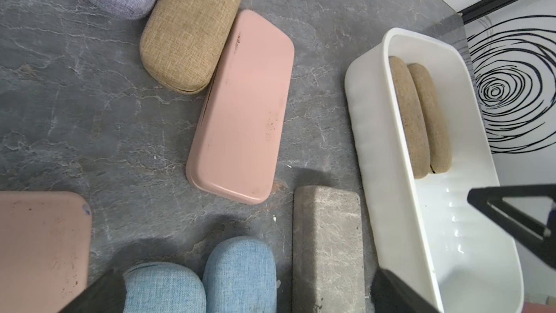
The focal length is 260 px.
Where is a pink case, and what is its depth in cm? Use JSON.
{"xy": [233, 159], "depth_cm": 20.4}
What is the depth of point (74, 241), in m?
0.143
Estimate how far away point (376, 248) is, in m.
0.298
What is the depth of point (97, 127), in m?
0.185
